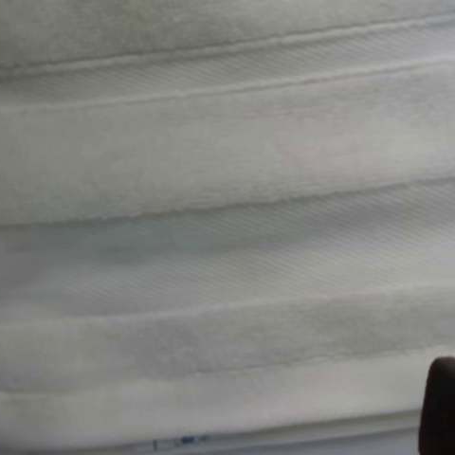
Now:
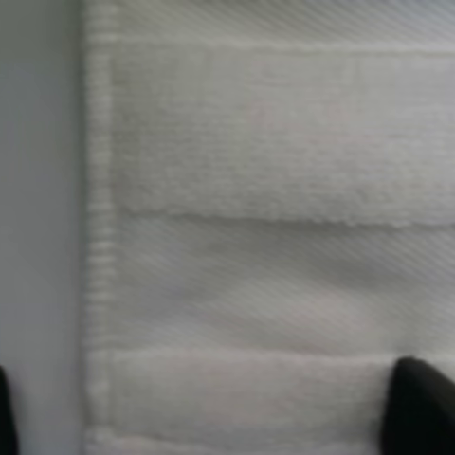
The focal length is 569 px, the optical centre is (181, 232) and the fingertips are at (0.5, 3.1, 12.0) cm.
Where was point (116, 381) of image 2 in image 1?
out of view
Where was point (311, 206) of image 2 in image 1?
[73, 209]
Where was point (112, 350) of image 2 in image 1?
out of view
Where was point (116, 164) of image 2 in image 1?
out of view
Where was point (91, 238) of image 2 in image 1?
out of view
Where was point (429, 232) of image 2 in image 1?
[160, 217]
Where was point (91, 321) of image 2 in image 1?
out of view
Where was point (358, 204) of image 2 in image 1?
[104, 204]
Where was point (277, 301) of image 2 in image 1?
[77, 280]
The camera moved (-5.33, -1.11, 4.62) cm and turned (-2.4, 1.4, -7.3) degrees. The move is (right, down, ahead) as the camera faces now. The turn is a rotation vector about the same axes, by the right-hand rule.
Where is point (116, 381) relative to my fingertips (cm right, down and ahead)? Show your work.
Same point in image 1: out of view, so can't triangulate
Depth by eye ≈ 11.6 cm
Right of the camera = (x - centre x) · depth / focal length = (116 - 181) · 11.6 / 569 = -1.3 cm
Down from the camera = (y - centre y) · depth / focal length = (381 - 232) · 11.6 / 569 = 3.0 cm
Offset = (right, down, depth) - fingertips = (-1.3, 3.0, 11.6) - (0.5, 3.1, 12.0) = (-1.8, -0.1, -0.4) cm
If I closed now, would that point be between the fingertips? yes
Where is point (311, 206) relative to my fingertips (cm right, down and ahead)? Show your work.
Same point in image 1: (73, 209)
Lens distortion: small
With the camera's turn undone = (73, 209) rotated by (2.4, -1.4, 7.3) degrees = (64, 170)
Disparity in x = 64 - 311 = -247 px
Pixels from centre = 64 - 181 = -117 px
Depth = (focal length · move right - pixels from centre · move ahead) / disparity = (569 · (-5.33) - (-117) · 4.62) / (-247) = (-3032.77 - (-540.54)) / (-247) = -2492.23 / (-247) = 10.1 cm
Right of the camera = (x - centre x) · depth / focal length = (311 - 181) · 10.1 / 569 = 2.3 cm
Down from the camera = (y - centre y) · depth / focal length = (206 - 232) · 10.1 / 569 = -0.5 cm
Offset = (right, down, depth) - fingertips = (2.3, -0.5, 10.1) - (0.5, 3.1, 12.0) = (1.8, -3.6, -1.9) cm
If I closed now, would that point be between the fingertips? no
